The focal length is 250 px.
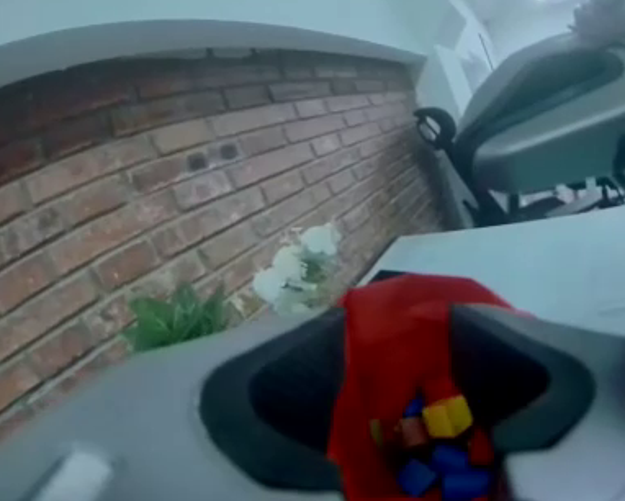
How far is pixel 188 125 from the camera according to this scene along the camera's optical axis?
1.519 feet

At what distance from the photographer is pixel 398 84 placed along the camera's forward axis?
958 mm

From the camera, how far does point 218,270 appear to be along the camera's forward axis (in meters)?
0.516

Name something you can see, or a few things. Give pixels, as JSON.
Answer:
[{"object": "toy blocks", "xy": [440, 442]}]

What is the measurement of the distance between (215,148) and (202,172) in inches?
2.43

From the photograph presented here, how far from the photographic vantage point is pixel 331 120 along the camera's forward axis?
70.0 centimetres

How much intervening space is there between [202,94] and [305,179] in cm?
32.1

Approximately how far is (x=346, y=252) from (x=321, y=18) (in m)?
0.674

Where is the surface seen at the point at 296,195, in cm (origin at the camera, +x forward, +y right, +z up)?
(63.1, -4.2, 13.7)

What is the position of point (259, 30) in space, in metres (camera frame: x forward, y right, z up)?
(0.418, -0.150, 0.461)

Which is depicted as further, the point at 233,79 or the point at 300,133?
the point at 300,133

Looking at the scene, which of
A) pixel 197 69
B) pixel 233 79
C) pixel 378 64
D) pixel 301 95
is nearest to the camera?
pixel 197 69

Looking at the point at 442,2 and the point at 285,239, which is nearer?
the point at 285,239

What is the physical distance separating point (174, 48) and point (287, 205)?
16.72 inches

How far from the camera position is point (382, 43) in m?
0.661

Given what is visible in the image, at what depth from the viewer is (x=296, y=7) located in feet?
1.438

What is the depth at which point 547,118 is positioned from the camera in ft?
0.171

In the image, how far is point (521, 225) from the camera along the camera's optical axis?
1.673ft
